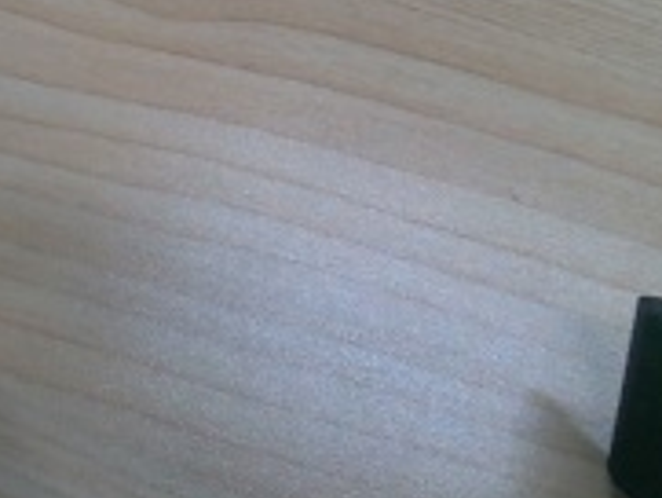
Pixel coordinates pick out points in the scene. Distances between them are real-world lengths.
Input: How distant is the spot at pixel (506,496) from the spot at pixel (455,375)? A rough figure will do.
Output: 14 millimetres
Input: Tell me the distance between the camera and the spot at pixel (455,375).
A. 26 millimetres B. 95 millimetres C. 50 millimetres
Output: B
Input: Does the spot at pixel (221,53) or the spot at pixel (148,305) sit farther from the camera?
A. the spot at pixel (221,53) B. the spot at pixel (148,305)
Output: A
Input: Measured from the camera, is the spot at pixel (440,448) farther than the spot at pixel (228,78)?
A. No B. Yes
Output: A
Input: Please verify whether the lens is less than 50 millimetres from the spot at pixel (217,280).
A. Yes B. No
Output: B
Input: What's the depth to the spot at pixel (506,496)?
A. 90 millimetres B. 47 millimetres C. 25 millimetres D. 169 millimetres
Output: A
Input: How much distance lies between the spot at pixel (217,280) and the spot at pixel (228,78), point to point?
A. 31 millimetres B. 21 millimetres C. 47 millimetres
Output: A
